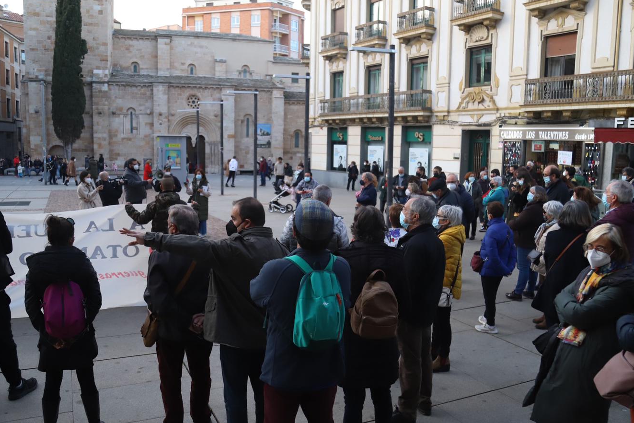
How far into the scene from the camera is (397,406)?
448cm

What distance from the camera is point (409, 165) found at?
25832mm

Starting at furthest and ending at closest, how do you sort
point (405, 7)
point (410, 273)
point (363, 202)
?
point (405, 7) → point (363, 202) → point (410, 273)

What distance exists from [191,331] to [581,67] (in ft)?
58.8

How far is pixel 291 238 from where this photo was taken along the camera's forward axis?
196 inches

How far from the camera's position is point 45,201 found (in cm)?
2138

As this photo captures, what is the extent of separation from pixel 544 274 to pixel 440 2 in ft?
62.7

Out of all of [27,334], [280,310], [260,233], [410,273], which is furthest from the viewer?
[27,334]

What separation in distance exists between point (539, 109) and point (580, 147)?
188 centimetres

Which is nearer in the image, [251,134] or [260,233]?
[260,233]

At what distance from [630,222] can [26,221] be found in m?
7.37

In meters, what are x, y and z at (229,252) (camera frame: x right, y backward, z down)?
(-0.52, -3.26, 0.24)

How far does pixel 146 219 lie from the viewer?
711 centimetres

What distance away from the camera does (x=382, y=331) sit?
3409 millimetres

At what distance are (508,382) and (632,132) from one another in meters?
14.0

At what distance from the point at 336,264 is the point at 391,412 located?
4.75 ft

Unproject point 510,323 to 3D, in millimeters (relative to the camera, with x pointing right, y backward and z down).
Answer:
(2486, -7081, 1437)

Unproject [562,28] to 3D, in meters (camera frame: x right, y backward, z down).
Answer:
(8.20, -18.34, -6.11)

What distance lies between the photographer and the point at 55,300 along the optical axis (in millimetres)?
3721

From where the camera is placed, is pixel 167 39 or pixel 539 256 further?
pixel 167 39

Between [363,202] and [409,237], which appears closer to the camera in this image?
[409,237]

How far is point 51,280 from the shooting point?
373cm

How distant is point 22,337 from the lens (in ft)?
20.3
